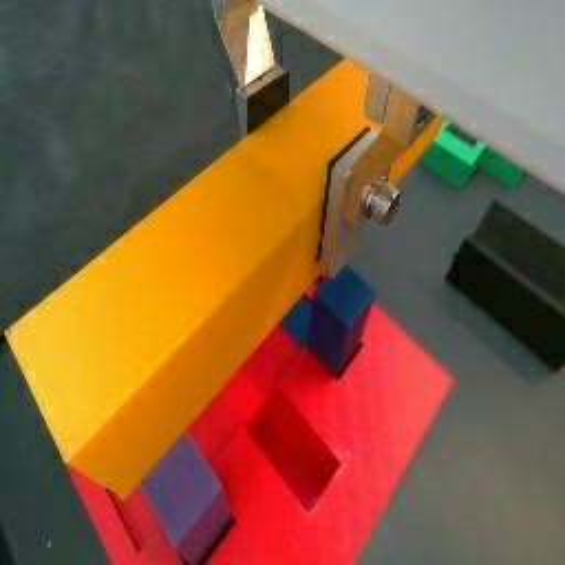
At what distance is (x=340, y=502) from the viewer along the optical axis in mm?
223

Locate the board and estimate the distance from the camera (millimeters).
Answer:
(387, 420), 248 millimeters

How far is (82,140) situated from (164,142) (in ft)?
0.281

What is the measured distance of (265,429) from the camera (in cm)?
29.0

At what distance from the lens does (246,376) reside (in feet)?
0.894

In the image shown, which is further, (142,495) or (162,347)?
(142,495)

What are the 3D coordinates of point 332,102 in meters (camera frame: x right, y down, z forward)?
(0.023, -0.057, 0.143)

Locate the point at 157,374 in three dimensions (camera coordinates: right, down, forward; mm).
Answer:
(-31, 18, 91)

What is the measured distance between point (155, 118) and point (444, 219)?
1.170ft

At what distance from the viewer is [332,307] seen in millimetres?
224

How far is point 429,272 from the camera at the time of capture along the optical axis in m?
0.382

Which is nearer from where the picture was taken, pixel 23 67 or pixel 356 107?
pixel 356 107

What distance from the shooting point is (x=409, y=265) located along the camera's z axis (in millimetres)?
385

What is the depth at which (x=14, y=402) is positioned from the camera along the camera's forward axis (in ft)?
0.990

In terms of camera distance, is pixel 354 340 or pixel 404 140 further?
pixel 354 340

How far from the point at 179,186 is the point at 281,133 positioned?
31.0 cm

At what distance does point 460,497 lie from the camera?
0.899 feet

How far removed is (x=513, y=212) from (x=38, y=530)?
0.495m
